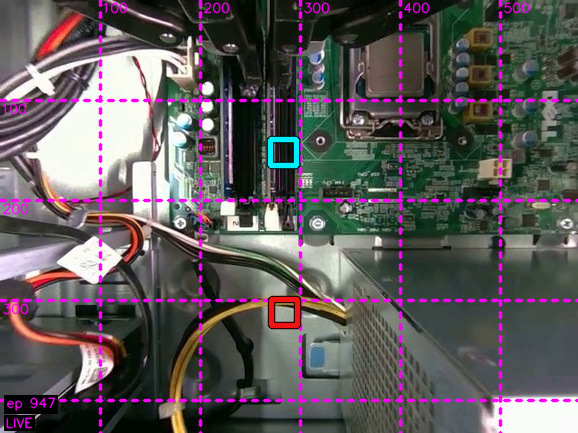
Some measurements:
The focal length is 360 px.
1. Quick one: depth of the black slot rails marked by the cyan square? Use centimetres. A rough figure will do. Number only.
19
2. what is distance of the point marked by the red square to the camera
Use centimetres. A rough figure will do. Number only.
20
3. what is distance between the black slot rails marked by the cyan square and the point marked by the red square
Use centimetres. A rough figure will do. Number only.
9
